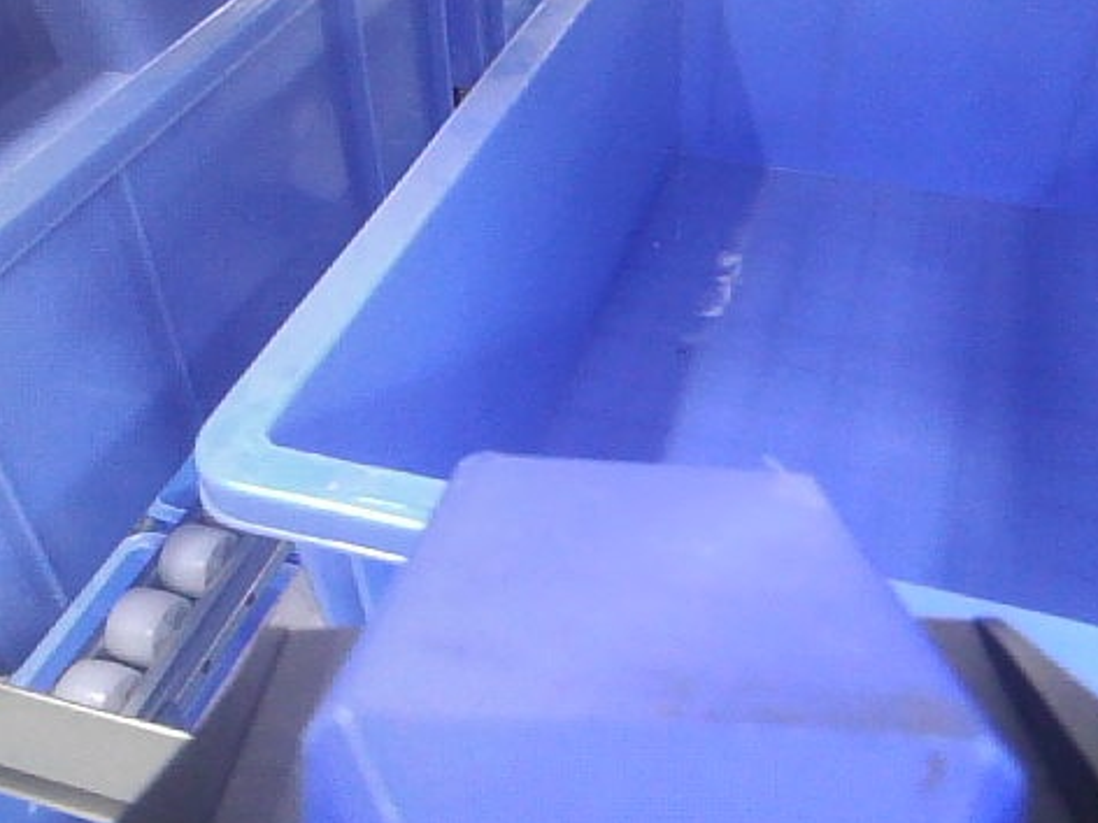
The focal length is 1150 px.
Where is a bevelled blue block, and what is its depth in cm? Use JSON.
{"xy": [638, 738], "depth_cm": 6.7}
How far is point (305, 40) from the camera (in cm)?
52.4
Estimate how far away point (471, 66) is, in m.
0.708
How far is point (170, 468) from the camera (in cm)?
49.9
